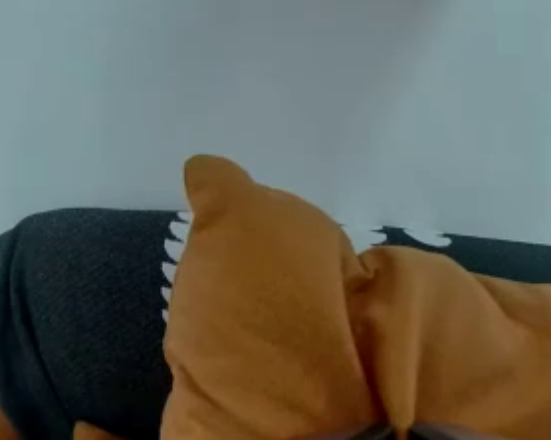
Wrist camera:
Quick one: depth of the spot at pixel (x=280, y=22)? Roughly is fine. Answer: It's 23 cm away.
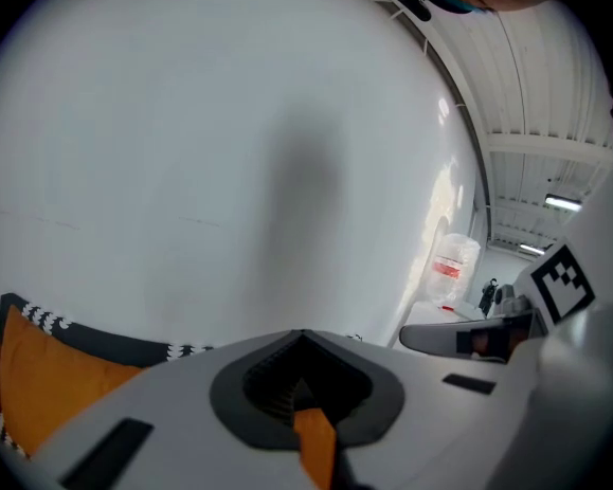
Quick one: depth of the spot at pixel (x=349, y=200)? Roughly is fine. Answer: It's 49 cm away.
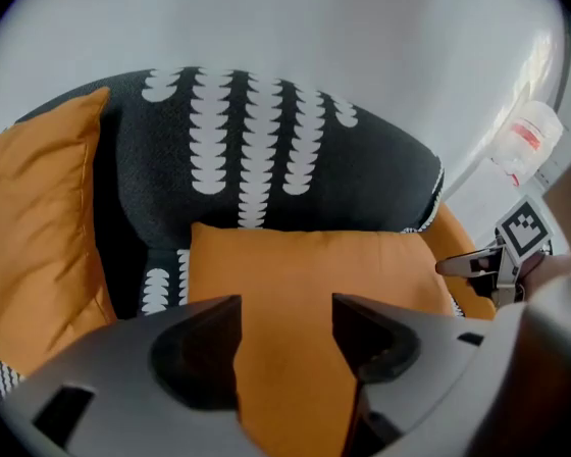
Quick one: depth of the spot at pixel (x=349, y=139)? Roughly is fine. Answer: It's 21 cm away.
